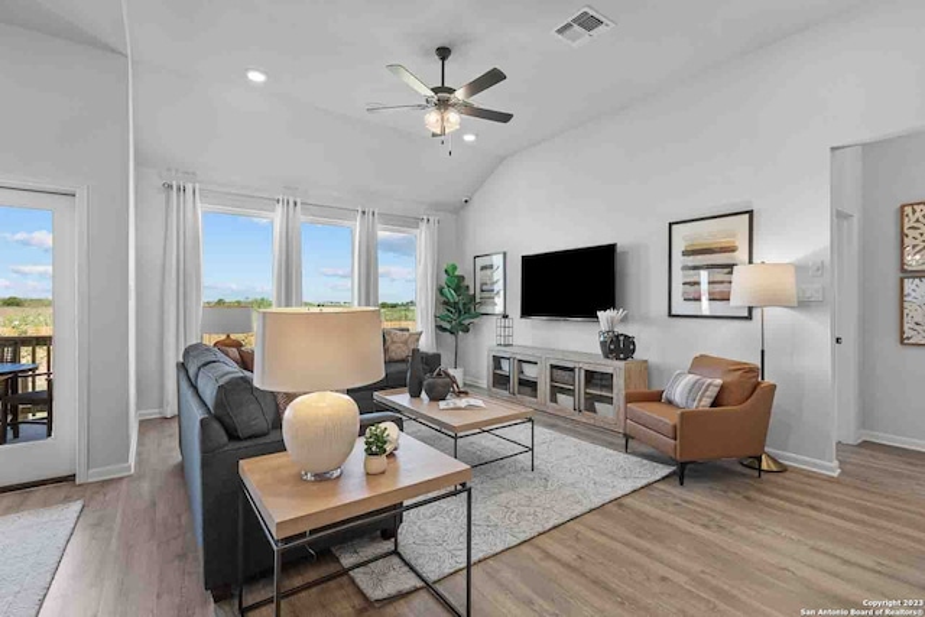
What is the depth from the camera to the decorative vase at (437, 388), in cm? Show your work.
Edges: (423, 389), (452, 389)
True span across the view: about 23.4 cm
Span in the image = 452 - 423 = 29 px
Focal length: about 450 px
Depth = focal length * true span / span in the image = 450 * 23.4 / 29 = 363.1 cm
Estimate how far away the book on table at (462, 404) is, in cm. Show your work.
Edges: (438, 404), (484, 402)
True span across the view: about 35.4 cm
Span in the image = sqrt((484 - 438)^2 + (404 - 402)^2) = 46 px
Depth = focal length * true span / span in the image = 450 * 35.4 / 46 = 346.3 cm
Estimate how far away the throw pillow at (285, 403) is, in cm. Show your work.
Edges: (302, 393), (279, 418)
True span across the view: about 17.5 cm
Span in the image = sqrt((302 - 279)^2 + (418 - 393)^2) = 34 px
Depth = focal length * true span / span in the image = 450 * 17.5 / 34 = 231.6 cm
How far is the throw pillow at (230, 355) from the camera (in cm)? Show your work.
Edges: (216, 345), (243, 367)
True span across the view: about 30.6 cm
Span in the image = sqrt((243 - 216)^2 + (367 - 345)^2) = 35 px
Depth = focal length * true span / span in the image = 450 * 30.6 / 35 = 393.4 cm
